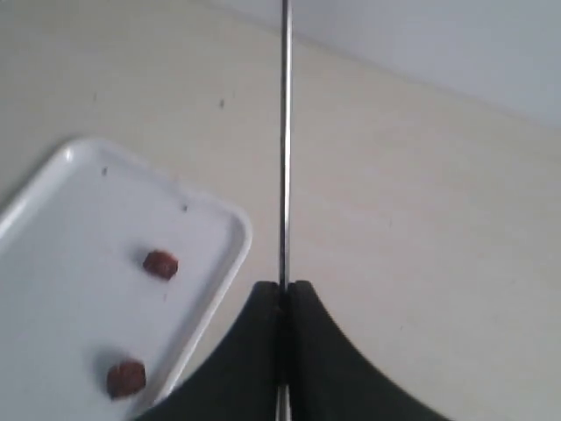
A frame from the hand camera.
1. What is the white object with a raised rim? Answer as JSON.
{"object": "tray"}
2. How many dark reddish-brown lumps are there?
There are two dark reddish-brown lumps.
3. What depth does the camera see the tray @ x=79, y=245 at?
Around 35.6 centimetres.
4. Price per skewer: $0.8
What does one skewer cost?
One skewer costs $0.8.
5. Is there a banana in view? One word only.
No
